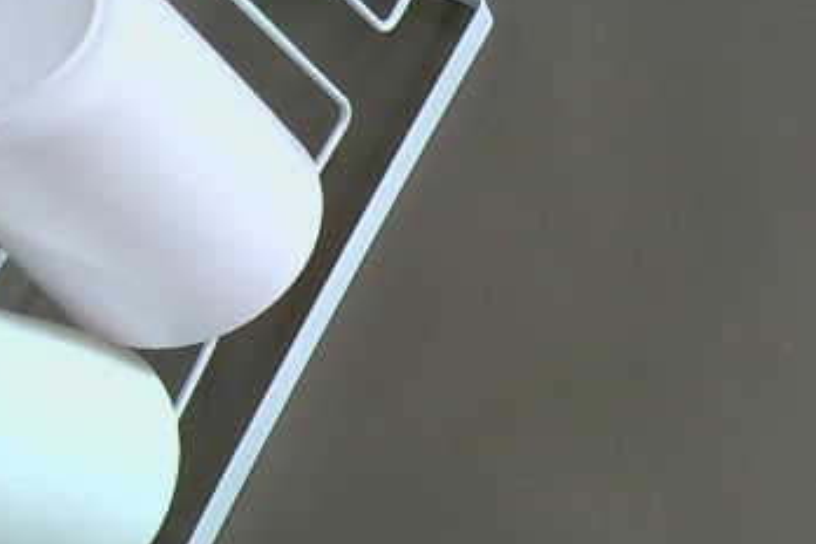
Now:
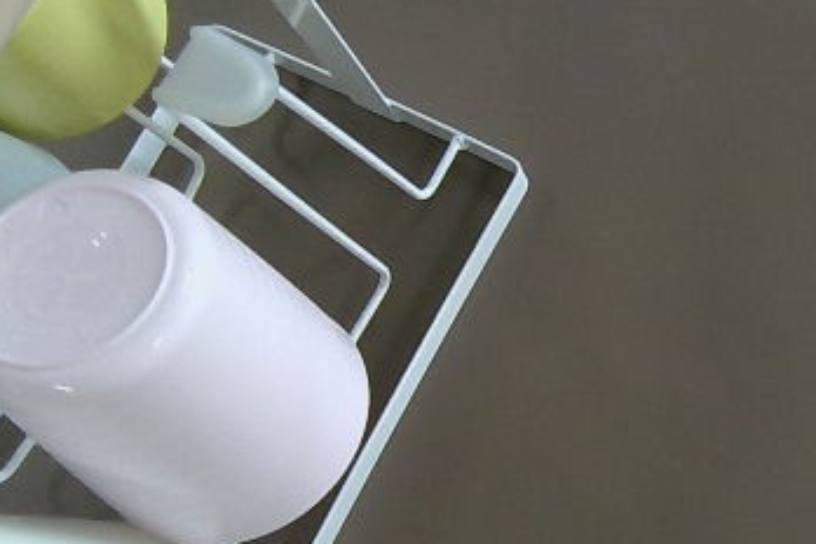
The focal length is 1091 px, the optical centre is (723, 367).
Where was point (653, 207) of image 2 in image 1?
[620, 45]
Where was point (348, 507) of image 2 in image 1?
[310, 348]
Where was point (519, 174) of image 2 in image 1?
[482, 8]
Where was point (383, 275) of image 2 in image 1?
[344, 107]
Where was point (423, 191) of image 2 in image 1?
[385, 22]
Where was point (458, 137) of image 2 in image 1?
out of view
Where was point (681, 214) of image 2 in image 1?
[649, 52]
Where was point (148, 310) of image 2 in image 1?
[76, 57]
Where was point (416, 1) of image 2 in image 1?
out of view
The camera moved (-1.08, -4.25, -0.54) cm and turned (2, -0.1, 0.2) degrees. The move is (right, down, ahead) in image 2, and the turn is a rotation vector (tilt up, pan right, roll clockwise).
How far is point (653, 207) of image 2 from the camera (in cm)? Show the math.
In image 1: (620, 45)
Lens distortion: small
Without the rotation = (620, 45) rotated by (-2, 0.1, -0.2) degrees = (622, 86)
Parallax in y = 86 - 207 = -121 px
Pixels from centre = 86 - 367 = -281 px
Depth = (focal length * move down - pixels from centre * move ahead) / parallax = (1091 * (-4.25) - (-281) * (-0.54)) / (-121) = (-4636.75 - 151.74) / (-121) = -4788.49 / (-121) = 39.6 cm
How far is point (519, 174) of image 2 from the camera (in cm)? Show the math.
In image 1: (482, 8)
Lens distortion: small
Without the rotation = (482, 8) rotated by (-2, 0.1, -0.2) degrees = (485, 51)
Parallax in y = 51 - 174 = -123 px
Pixels from centre = 51 - 367 = -316 px
Depth = (focal length * move down - pixels from centre * move ahead) / parallax = (1091 * (-4.25) - (-316) * (-0.54)) / (-123) = (-4636.75 - 170.64) / (-123) = -4807.39 / (-123) = 39.1 cm
